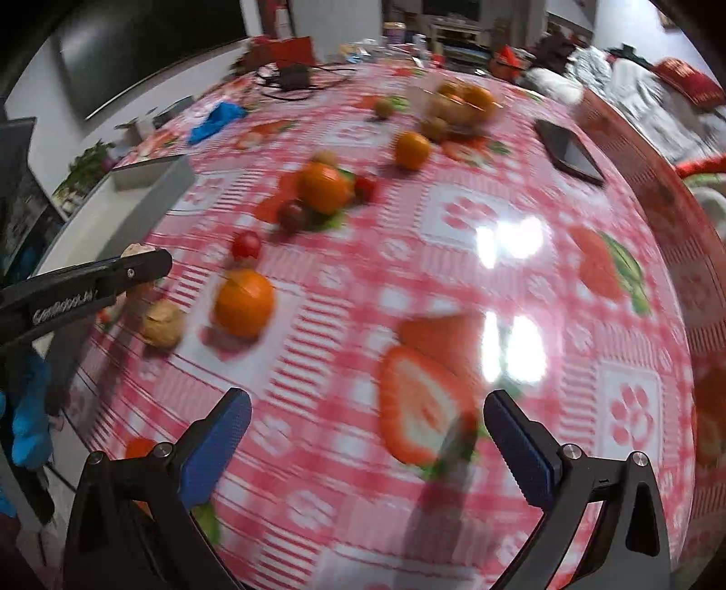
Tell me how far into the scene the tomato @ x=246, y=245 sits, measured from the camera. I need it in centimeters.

about 15.9 cm

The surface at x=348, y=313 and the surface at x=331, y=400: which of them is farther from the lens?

the surface at x=348, y=313

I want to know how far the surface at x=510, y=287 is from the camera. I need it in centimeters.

about 15.3 cm

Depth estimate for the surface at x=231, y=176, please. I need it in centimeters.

about 23.6 cm

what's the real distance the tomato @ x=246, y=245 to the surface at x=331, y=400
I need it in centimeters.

about 10.6 cm

